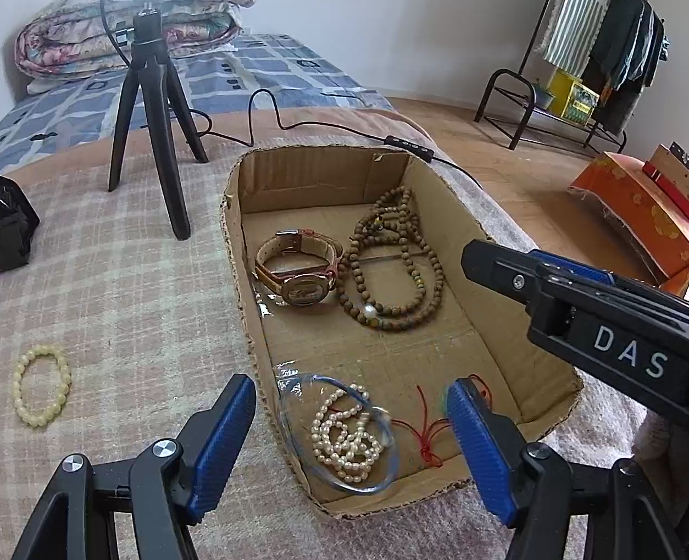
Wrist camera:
The spot at pixel (348, 256) and the spot at pixel (158, 228): distance?
A. 10 cm B. 17 cm C. 32 cm D. 59 cm
Answer: B
Estimate how far the spot at pixel (437, 32) lies from the spot at pixel (57, 268) in the physical scene.
A. 419 cm B. 193 cm
Answer: B
The spot at pixel (636, 245) and the spot at pixel (158, 228): which is further from the camera?
A. the spot at pixel (636, 245) B. the spot at pixel (158, 228)
Answer: A
I want to know how far the spot at pixel (570, 342) is from the camera.
A. 8 cm B. 11 cm C. 5 cm D. 15 cm
Answer: A
Tell me how far it is between the spot at pixel (554, 164) and the spot at pixel (570, 342).
A. 201 cm B. 109 cm
Answer: A
How far does the camera sit from the spot at pixel (348, 256)?
A. 26 cm B. 13 cm C. 7 cm
Answer: A
Looking at this photo, is the spot at pixel (57, 268) farther from the camera than the spot at pixel (437, 32)?
A. Yes B. No
Answer: B
I'd like the distance from the camera to the spot at pixel (554, 164).
A. 159 cm B. 94 cm C. 451 cm D. 268 cm
Answer: A
